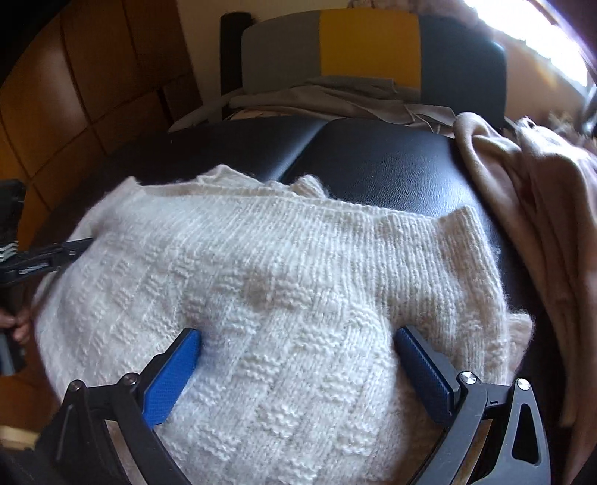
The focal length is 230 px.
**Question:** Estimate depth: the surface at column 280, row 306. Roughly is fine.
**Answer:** 0.11m

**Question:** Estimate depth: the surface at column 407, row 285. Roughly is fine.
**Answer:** 0.12m

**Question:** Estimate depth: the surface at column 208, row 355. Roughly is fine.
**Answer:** 0.11m

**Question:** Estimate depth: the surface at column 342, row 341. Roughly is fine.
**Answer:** 0.10m

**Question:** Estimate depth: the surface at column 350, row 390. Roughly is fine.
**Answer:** 0.09m

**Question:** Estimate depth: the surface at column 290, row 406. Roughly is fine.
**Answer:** 0.09m

